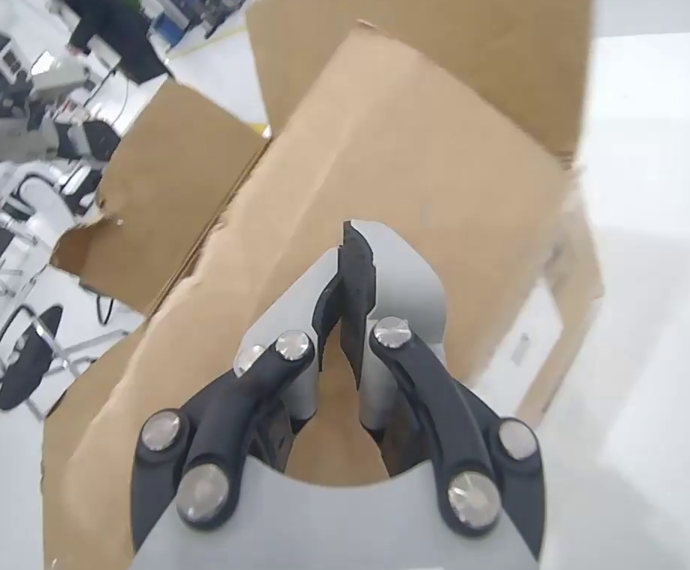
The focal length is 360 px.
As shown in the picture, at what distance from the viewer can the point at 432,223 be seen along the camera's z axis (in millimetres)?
142

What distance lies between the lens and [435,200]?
14.3cm

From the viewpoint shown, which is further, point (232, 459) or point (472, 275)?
point (472, 275)

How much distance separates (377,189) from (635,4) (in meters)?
1.552

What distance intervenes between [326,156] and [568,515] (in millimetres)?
273

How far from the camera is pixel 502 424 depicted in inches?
2.81

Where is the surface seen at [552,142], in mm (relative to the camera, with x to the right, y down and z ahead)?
(99, -67, 161)

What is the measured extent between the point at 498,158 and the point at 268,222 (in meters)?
0.101

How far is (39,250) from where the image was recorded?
4.202 meters

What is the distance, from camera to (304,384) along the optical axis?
0.274 feet

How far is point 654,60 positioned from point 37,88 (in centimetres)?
57.5

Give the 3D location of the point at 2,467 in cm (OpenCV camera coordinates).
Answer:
(-233.5, 125.7, 241.8)

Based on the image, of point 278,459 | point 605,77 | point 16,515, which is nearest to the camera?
point 278,459

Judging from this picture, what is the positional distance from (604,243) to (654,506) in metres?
0.183

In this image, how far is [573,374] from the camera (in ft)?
0.865

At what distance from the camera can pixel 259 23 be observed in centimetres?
29.0

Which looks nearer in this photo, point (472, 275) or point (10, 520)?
point (472, 275)

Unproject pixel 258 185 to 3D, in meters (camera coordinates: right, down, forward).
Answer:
(-0.036, -0.040, 0.144)

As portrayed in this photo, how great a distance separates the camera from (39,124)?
0.329 metres

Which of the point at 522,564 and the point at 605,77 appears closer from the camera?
the point at 522,564

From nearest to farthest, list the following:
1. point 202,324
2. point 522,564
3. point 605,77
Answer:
point 522,564 → point 202,324 → point 605,77

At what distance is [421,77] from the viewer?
0.469 ft

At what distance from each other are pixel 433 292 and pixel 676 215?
28.3 cm
